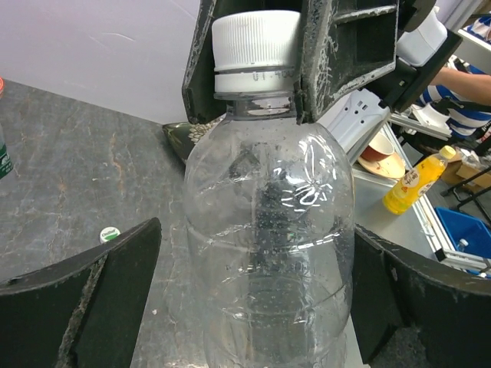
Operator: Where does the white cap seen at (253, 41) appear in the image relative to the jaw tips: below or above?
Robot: above
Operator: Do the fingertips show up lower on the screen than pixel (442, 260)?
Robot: nope
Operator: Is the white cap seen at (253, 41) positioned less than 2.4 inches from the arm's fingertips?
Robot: nope
